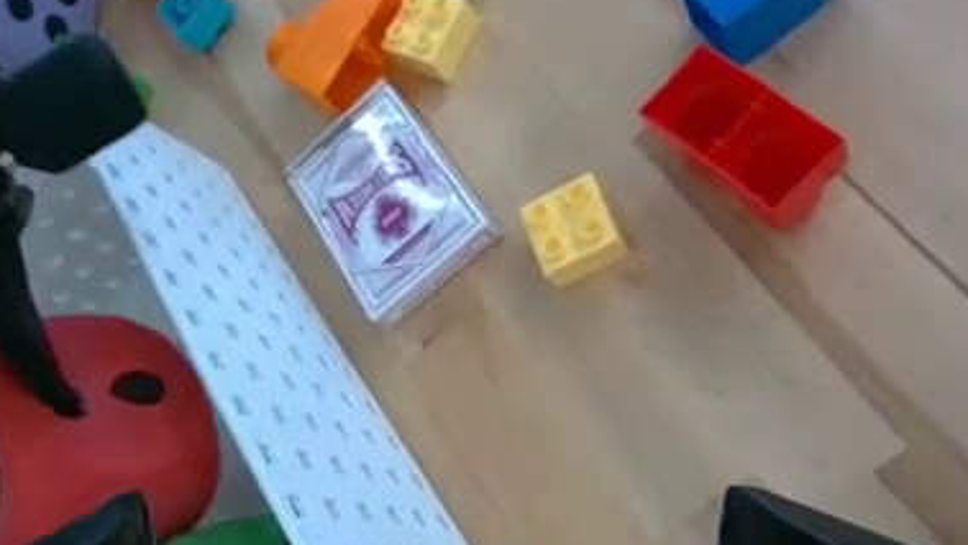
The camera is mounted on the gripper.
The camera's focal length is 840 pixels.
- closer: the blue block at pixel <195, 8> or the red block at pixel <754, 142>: The red block.
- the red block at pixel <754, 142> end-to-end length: 6.5 centimeters.
